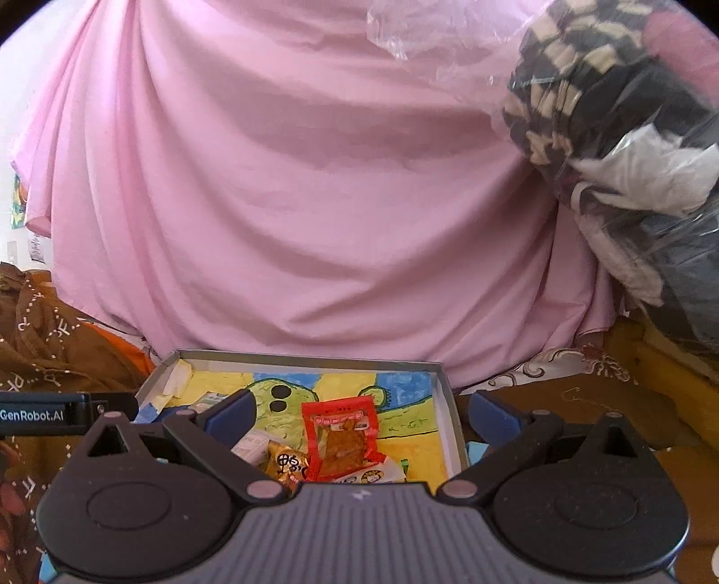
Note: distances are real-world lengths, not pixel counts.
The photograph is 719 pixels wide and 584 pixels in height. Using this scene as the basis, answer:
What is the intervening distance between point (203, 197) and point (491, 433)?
0.41m

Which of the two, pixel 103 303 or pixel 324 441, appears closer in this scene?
pixel 324 441

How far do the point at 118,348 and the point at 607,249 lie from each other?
0.57 metres

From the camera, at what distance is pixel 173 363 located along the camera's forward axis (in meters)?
0.38

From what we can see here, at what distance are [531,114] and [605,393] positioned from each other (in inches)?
10.13

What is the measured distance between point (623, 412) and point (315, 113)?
45.5 cm

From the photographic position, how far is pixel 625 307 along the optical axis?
365 mm

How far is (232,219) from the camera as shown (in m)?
0.37

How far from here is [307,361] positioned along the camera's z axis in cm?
39.6

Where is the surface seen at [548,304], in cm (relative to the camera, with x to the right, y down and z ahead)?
(23.8, -0.9, 38.4)

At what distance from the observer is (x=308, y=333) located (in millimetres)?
385

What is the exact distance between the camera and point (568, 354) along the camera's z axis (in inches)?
12.94

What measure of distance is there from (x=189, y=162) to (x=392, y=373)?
0.37 meters

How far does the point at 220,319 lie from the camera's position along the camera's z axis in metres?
0.40

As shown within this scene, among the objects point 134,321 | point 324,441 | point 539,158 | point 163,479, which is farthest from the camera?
point 134,321

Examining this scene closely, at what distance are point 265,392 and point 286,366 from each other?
4.2 cm

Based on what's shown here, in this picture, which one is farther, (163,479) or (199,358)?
(199,358)

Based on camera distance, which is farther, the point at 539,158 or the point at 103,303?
the point at 103,303

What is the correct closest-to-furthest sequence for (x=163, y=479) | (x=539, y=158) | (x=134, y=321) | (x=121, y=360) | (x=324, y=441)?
(x=163, y=479) → (x=539, y=158) → (x=324, y=441) → (x=121, y=360) → (x=134, y=321)

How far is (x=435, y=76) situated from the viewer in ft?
0.94

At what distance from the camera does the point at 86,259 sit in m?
0.37

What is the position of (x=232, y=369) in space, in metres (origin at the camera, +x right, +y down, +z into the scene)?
(-0.167, 0.073, 0.400)

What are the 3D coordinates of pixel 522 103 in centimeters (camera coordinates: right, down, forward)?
(12.9, -16.9, 20.9)
